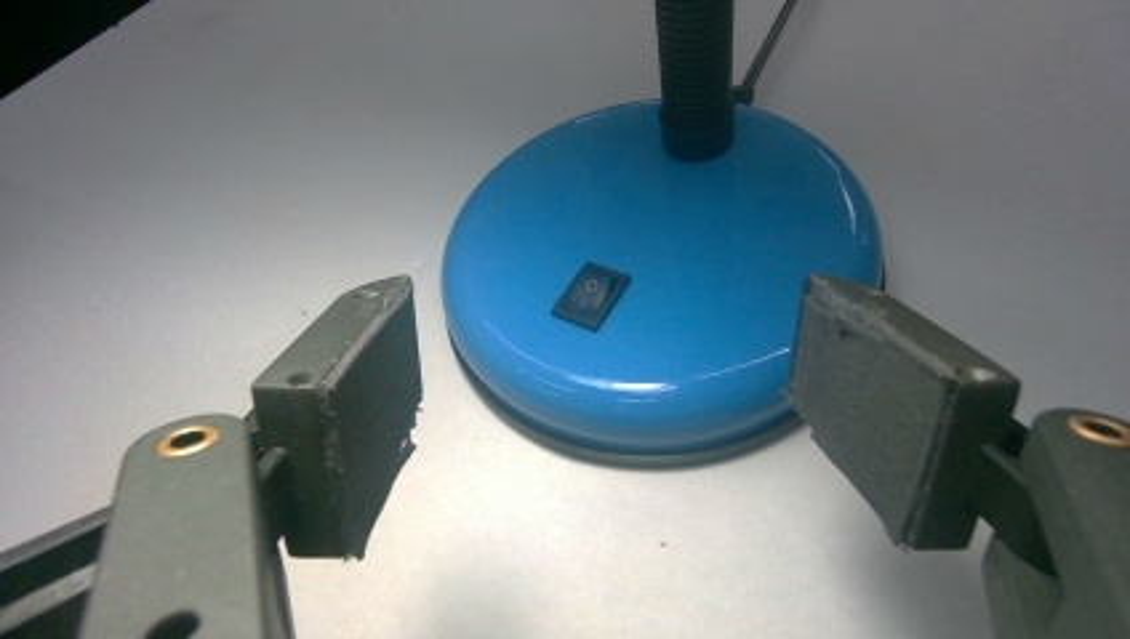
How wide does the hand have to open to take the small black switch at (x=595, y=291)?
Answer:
0.5in.
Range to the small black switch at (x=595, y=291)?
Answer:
6.5in.
